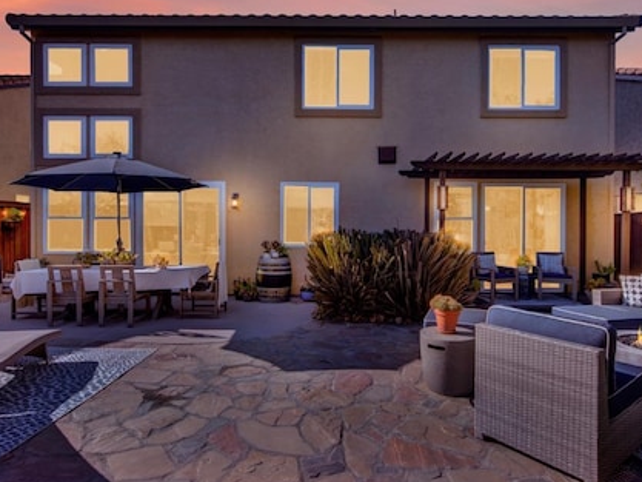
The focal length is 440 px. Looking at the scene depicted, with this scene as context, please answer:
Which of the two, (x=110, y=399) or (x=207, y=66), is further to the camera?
(x=207, y=66)

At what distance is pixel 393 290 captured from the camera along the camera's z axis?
7.07 m

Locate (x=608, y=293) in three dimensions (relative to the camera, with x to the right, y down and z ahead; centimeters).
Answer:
(404, 73, 619)

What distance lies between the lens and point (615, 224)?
10.1m

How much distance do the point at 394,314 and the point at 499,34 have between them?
7109 mm

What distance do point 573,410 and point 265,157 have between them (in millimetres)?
8366

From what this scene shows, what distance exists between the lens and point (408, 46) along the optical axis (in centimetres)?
995

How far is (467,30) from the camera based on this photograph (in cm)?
970

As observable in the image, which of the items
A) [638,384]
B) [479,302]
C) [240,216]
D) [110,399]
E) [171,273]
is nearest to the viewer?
[638,384]

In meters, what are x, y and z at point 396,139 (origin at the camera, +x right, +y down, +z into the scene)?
(1.74, -2.34, 10.01)

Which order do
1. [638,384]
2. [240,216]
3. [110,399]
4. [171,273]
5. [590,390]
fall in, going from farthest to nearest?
1. [240,216]
2. [171,273]
3. [110,399]
4. [638,384]
5. [590,390]

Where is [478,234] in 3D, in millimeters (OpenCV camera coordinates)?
(3712, -151, 10367)

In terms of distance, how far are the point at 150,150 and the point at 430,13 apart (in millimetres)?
7098

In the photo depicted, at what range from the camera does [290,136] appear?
394 inches

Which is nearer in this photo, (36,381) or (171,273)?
(36,381)

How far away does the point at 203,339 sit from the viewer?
6101mm

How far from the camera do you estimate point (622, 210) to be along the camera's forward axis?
8659 millimetres

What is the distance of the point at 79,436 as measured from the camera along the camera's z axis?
332 cm

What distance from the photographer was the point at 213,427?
3.50 m

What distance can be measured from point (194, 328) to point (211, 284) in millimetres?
1462

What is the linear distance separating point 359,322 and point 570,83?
7.65 m

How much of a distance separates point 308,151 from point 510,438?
789cm

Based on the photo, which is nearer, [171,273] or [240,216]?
[171,273]
